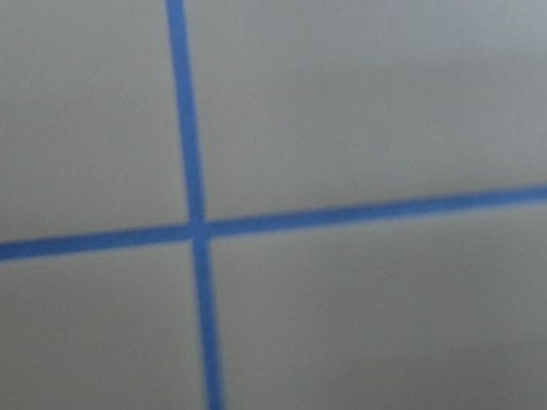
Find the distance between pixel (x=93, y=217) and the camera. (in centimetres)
About 36.8 cm.
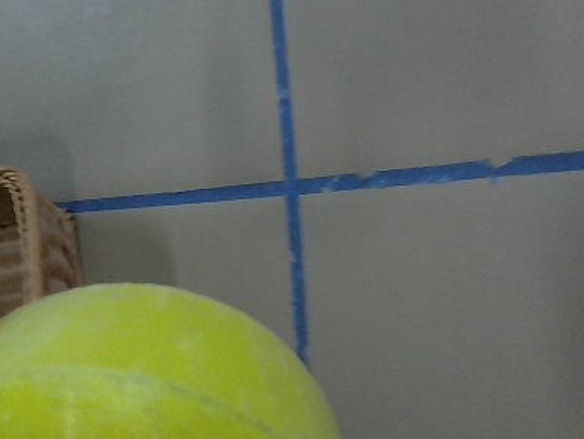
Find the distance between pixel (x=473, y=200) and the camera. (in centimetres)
About 38.7 cm.
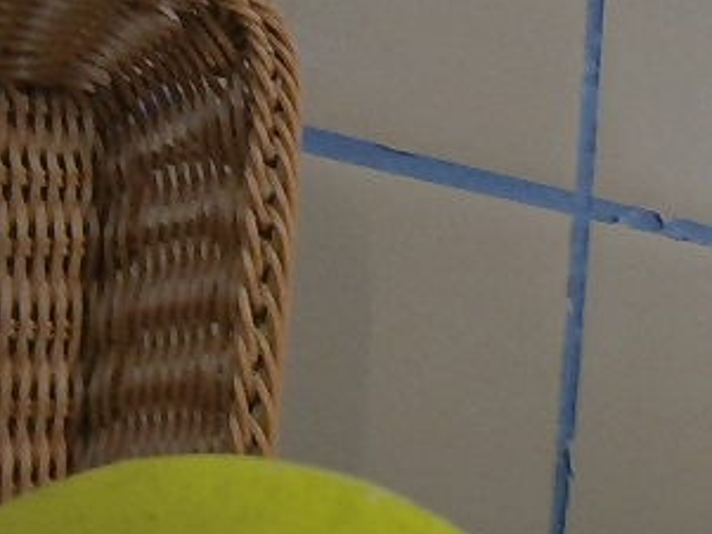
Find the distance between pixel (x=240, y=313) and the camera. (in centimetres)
About 31.3 cm.
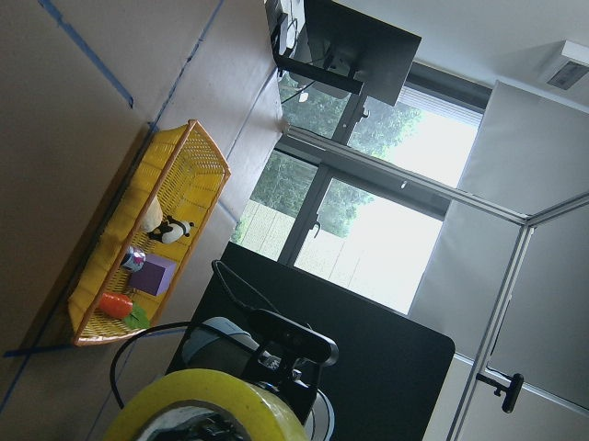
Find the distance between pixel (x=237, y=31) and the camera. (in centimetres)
About 87.7 cm.
